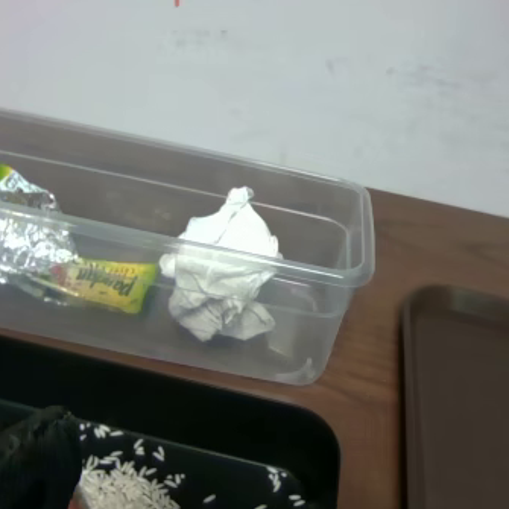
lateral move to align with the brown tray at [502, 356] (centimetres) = right: 15.5
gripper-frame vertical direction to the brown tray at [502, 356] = down
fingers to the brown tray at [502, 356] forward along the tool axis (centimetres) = 24.1
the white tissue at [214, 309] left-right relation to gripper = left
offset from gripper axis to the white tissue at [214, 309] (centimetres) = left: 5.1, then down: 8.1
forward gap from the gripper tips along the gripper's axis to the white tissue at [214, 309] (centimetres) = 17.2
